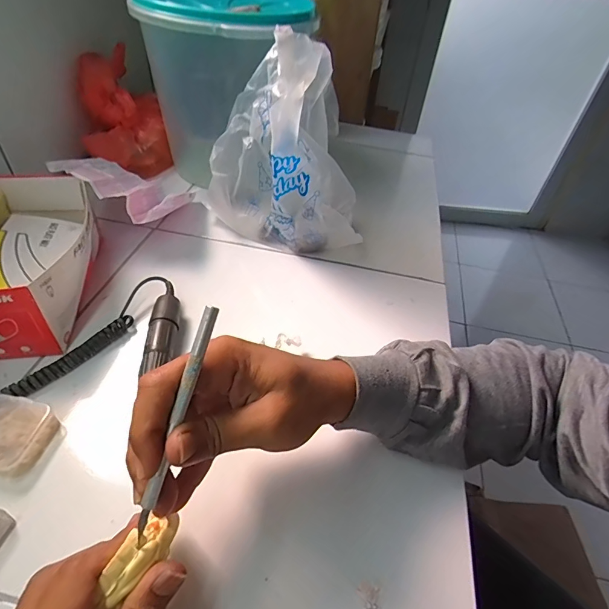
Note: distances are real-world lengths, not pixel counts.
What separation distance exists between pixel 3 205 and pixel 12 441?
294mm

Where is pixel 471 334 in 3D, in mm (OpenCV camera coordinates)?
(631, 113, 1478)

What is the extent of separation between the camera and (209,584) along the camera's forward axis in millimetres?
265

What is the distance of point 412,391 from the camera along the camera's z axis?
11.70 inches

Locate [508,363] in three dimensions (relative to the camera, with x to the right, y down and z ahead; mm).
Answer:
(175, 50, 336)

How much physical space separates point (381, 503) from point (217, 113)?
1.871 ft

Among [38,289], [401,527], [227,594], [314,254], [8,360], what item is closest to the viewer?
[227,594]

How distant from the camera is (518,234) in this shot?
1883 millimetres

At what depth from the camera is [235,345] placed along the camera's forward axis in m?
0.242

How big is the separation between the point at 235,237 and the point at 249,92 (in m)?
0.182

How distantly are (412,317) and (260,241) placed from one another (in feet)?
0.744

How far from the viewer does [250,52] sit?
541 mm

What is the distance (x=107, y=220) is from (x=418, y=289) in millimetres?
420

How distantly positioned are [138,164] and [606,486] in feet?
2.229

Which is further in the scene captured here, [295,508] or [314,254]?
[314,254]

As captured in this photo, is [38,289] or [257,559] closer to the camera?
[257,559]

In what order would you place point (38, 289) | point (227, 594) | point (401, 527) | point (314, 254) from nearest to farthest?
point (227, 594) → point (401, 527) → point (38, 289) → point (314, 254)

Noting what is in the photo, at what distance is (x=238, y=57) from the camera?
0.550 metres

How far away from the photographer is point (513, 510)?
1.047 m

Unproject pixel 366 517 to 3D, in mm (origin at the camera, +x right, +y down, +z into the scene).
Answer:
(48, 166, 305)

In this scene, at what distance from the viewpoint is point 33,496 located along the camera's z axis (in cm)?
29.7

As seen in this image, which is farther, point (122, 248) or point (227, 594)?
point (122, 248)

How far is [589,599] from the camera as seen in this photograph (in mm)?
961
